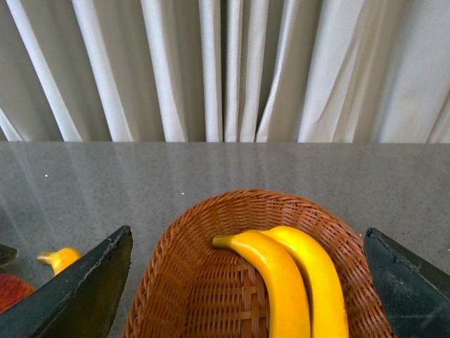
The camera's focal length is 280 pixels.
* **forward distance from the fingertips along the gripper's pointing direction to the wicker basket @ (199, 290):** 14 cm
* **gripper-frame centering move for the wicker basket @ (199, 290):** left by 4 cm / down by 21 cm
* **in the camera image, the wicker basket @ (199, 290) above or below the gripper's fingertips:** below
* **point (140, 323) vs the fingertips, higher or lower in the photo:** lower
